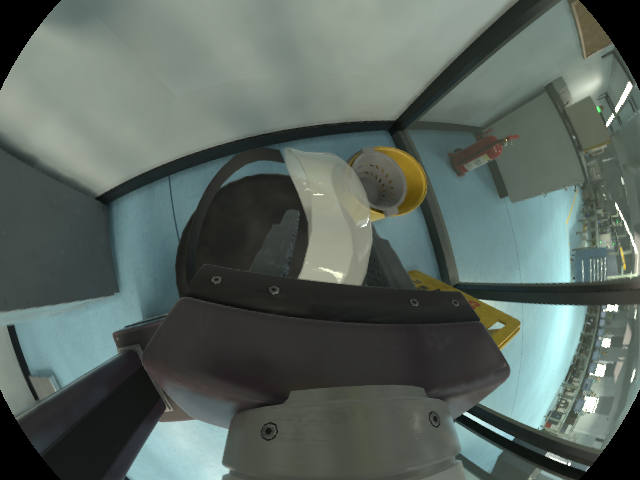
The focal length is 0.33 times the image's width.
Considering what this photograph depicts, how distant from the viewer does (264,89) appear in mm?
554

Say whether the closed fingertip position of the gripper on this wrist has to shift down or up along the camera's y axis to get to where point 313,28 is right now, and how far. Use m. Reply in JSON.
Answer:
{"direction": "up", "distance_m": 0.538}

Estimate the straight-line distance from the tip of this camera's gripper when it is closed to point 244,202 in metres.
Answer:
0.184

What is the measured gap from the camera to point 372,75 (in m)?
0.607

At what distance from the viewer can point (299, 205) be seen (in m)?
0.334

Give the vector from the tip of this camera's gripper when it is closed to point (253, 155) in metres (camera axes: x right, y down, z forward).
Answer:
(-0.071, -0.071, 0.003)

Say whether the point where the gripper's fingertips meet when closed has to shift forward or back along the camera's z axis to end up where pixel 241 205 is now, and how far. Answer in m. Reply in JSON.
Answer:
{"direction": "forward", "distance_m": 0.126}

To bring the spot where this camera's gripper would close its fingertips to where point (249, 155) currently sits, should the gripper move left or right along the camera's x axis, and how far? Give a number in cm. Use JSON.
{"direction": "left", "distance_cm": 7.5}

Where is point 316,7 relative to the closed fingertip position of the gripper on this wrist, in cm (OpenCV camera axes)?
(-1.5, -54.3, 10.3)

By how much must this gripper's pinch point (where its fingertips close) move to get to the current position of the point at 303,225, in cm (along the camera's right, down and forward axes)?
(-3.3, -1.2, 14.6)

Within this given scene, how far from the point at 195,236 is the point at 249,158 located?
0.314 ft

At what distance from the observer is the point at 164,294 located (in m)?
0.722

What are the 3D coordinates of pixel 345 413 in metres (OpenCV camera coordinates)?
(0.004, 0.030, 0.028)

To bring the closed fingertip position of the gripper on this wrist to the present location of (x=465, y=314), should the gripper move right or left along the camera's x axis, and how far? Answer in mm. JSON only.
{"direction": "right", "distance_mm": 50}

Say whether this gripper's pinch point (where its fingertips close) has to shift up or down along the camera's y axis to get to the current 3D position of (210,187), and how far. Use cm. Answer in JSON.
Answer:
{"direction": "up", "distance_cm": 4.2}

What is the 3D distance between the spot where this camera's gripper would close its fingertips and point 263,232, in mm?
159

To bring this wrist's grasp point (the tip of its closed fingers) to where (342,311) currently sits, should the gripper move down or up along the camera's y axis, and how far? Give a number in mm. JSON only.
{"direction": "down", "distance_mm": 33}

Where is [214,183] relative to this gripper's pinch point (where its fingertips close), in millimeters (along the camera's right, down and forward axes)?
(-114, -46, 7)
